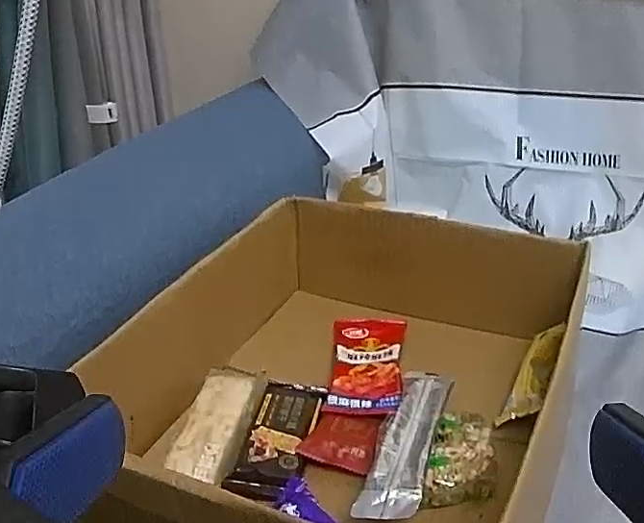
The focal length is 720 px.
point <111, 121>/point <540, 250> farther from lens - point <111, 121>
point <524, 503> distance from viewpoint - 0.339 m
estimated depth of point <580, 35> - 0.747 m
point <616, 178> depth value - 0.757 m
